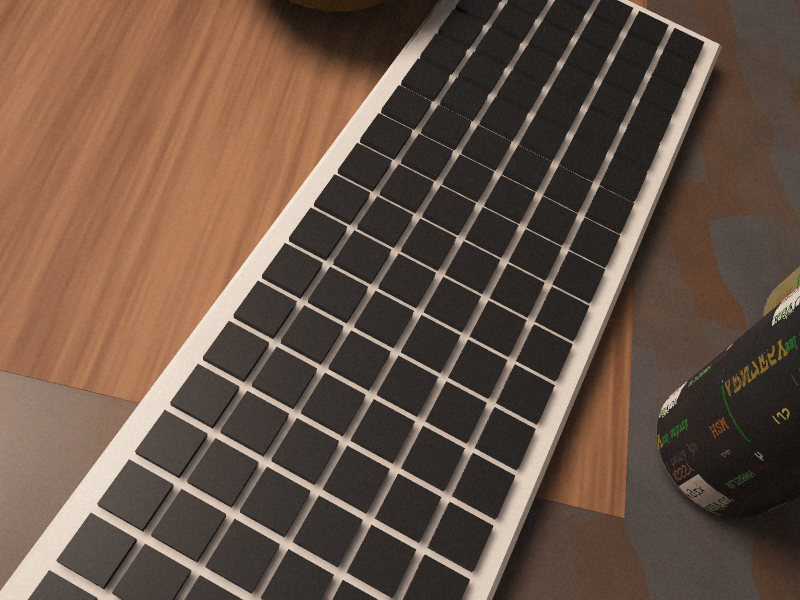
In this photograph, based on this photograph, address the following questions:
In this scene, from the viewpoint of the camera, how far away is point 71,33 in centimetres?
35.8

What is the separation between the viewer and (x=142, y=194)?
1.066 feet

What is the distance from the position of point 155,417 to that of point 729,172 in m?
0.28

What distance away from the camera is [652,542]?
292 millimetres

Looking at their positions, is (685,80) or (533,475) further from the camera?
(685,80)

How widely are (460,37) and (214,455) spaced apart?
21.9 centimetres

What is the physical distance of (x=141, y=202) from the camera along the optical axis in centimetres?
32.3

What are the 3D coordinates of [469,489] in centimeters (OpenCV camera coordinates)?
(2.3, 6.2, 27.2)

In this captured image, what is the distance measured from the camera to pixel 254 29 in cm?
37.8

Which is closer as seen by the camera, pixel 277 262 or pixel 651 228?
pixel 277 262

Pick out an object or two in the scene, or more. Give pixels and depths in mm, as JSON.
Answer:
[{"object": "keyboard", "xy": [399, 327], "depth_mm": 296}]

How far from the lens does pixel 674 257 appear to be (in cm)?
35.6

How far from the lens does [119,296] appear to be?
0.992ft

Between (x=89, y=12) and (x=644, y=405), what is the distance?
0.949 feet

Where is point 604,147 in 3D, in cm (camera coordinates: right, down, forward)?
(8.8, -6.6, 35.7)

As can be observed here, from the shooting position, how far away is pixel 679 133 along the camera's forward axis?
0.37 metres

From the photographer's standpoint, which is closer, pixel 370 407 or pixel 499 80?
pixel 370 407

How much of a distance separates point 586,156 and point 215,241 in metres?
0.16
